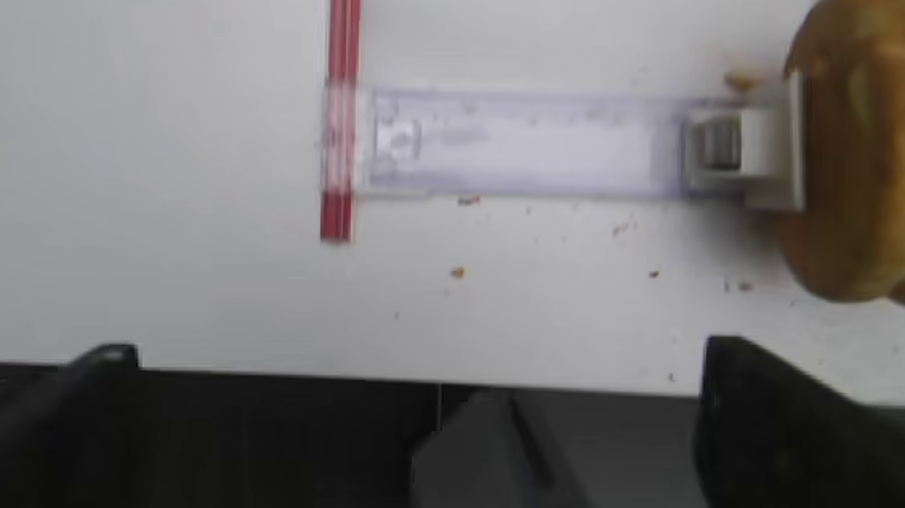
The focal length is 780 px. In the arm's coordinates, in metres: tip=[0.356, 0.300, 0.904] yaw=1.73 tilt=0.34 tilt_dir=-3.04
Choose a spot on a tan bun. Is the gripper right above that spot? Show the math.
Tan bun: pixel (856, 244)
Spot straight below the gripper: (408, 280)
Offset right in the image ≈ 0.109 m
Offset up in the image ≈ 0.018 m
Image right, in the arm's axes = (cos(yaw), sin(yaw)) = (cos(1.73), sin(1.73)) = (-0.159, 0.987)
Image up, in the arm's axes = (-sin(yaw), cos(yaw)) = (-0.987, -0.159)
Move = offset right * image right + offset up * image up = 0.109 * (-0.159, 0.987) + 0.018 * (-0.987, -0.159) = (-0.035, 0.105) m
Target = tip + move = (0.356, 0.300) + (-0.035, 0.105) = (0.321, 0.405) m
Length of the move = sqrt((-0.035)^2 + 0.105^2) = 0.111 m
Lined up (within 0.02 m)? 0.111 >= 0.02, so no
